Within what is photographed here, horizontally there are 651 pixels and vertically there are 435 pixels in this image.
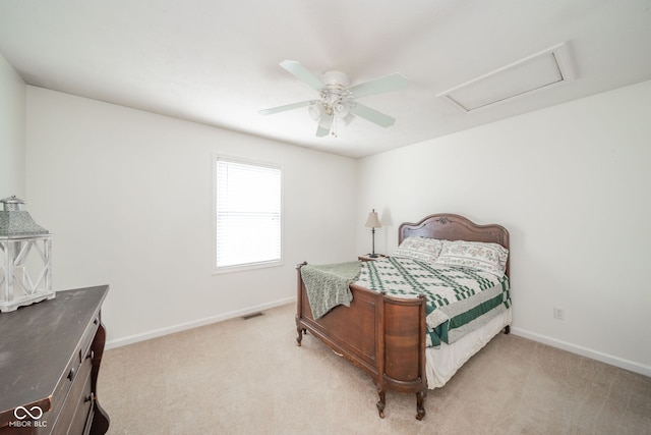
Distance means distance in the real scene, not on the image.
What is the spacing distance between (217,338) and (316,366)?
1.24m

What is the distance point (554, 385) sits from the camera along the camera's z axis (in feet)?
6.66

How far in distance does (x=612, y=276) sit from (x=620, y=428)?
1.34 metres

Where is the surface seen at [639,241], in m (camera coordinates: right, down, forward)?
(2.80, 0.22, 2.24)

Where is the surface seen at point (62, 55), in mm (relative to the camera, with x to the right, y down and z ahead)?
(-1954, -1202, 1862)

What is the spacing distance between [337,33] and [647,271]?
3270mm

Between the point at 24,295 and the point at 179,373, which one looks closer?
the point at 24,295

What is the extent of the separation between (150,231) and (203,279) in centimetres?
84

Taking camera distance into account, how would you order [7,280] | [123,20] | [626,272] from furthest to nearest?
1. [626,272]
2. [123,20]
3. [7,280]

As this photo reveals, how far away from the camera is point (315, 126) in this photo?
3246 mm

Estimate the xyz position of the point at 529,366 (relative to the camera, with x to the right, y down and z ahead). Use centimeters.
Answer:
(187, 136, 230)

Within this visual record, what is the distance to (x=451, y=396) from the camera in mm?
1908

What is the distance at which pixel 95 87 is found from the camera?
2.29m

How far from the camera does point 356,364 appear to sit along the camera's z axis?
2029mm

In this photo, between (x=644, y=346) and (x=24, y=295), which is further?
(x=644, y=346)

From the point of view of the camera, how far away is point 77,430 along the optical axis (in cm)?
114

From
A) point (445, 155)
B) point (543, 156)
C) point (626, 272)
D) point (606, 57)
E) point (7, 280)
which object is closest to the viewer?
point (7, 280)

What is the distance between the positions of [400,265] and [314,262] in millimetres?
1701

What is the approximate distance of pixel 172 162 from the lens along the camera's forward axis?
2.97m

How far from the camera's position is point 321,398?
1898 mm

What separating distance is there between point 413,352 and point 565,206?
2347 mm

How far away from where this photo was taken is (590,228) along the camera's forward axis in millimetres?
2479

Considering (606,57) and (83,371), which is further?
(606,57)
